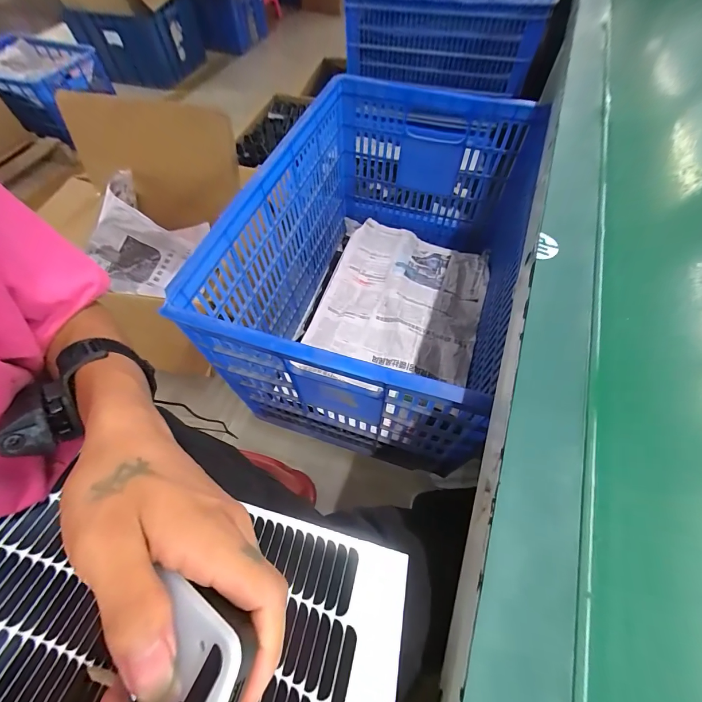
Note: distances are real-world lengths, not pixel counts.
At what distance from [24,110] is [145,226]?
1.315 metres

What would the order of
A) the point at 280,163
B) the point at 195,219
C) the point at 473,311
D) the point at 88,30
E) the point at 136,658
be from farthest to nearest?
1. the point at 88,30
2. the point at 195,219
3. the point at 473,311
4. the point at 280,163
5. the point at 136,658

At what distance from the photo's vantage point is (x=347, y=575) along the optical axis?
0.716 ft

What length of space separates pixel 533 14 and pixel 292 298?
35.02 inches

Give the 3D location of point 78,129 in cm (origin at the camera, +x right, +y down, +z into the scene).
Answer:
(-81.2, -66.1, 100.4)

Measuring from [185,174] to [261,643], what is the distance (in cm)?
130.5

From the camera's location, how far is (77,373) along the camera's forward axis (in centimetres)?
23.6

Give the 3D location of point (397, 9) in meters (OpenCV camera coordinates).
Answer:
(0.123, -0.908, 0.894)

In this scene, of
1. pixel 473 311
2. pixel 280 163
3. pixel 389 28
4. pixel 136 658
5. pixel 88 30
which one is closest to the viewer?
pixel 136 658

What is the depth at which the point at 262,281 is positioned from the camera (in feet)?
2.067

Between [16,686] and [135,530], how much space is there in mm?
212

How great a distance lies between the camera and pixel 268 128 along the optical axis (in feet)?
4.500

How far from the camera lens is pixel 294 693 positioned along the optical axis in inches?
7.76

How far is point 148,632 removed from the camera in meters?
0.131

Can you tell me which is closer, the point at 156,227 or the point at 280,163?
the point at 280,163

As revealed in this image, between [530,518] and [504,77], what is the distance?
1268mm

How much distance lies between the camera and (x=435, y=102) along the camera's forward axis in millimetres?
689

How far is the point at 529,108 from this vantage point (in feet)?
2.054

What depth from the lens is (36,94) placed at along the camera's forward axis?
145.8 centimetres

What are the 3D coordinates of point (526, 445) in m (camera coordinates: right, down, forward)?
(0.128, 0.069, 0.245)

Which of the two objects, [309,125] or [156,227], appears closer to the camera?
[309,125]

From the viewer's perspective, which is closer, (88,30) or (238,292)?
(238,292)

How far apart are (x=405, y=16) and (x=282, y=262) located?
2.641 feet
